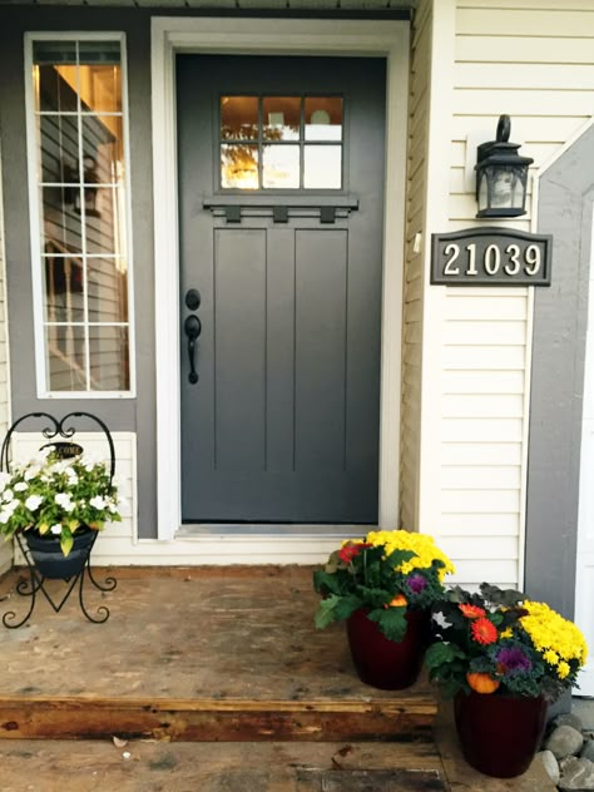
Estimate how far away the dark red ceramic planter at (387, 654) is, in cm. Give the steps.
Endpoints: (346, 635), (428, 635)
Real size: about 26.2 cm
Apparent size = 428 - 346 = 82 px
Focal length: about 640 px
Distance from the camera = focal length * real size / apparent size = 640 * 26.2 / 82 = 204.5 cm
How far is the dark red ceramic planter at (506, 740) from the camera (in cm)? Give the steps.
Endpoints: (454, 719), (546, 719)
Real size: about 26.5 cm
Apparent size = 546 - 454 = 92 px
Distance from the camera = focal length * real size / apparent size = 640 * 26.5 / 92 = 184.3 cm
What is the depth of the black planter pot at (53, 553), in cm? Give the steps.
Endpoints: (24, 536), (96, 536)
Real size: about 27.1 cm
Apparent size = 96 - 24 = 72 px
Distance from the camera = focal length * real size / apparent size = 640 * 27.1 / 72 = 240.9 cm
